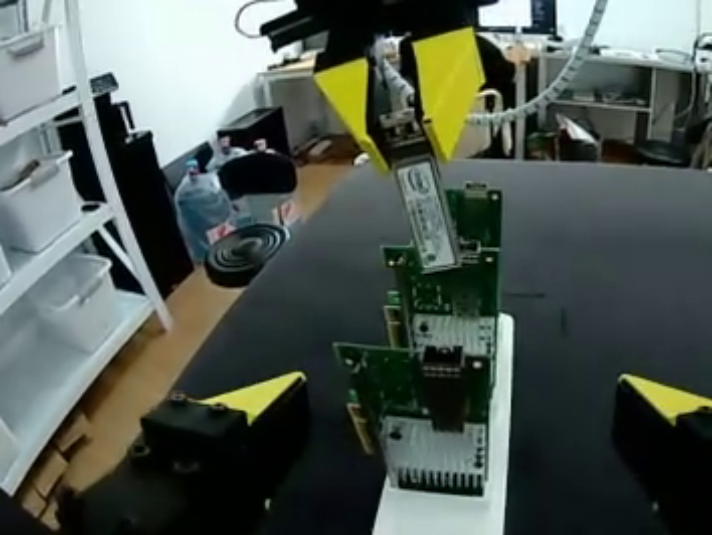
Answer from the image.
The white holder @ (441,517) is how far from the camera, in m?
0.23 m

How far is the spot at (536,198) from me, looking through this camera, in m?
0.56 m

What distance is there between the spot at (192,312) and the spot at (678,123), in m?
3.04 m

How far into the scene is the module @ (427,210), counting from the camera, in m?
0.14 m

